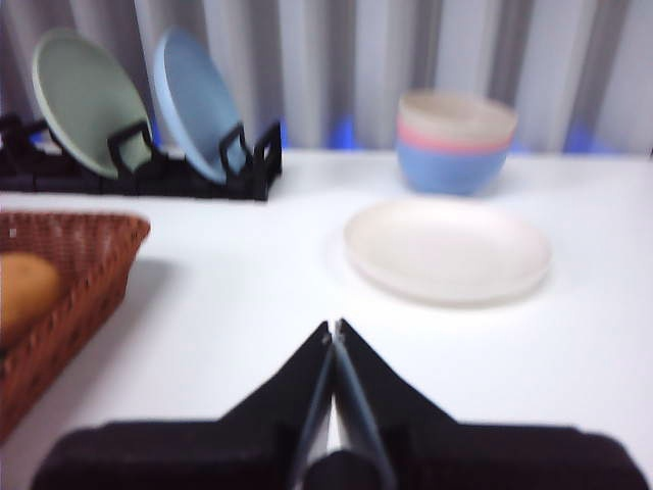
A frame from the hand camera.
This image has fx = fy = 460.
Depth reading at the point at 183,426?
[A] 3.7 inches [B] 2.3 inches

[B]

Depth of the tan potato seen at 26,291 from the viewer?
[A] 21.5 inches [B] 12.0 inches [C] 38.5 inches [D] 68.8 inches

[B]

Does the white plate seen at 448,250 sit beyond the 36 inches mark from the camera?
[A] Yes [B] No

[B]

Where along the depth axis is the point at 97,232, counting from the camera?
[A] 9.3 inches [B] 15.9 inches

[B]

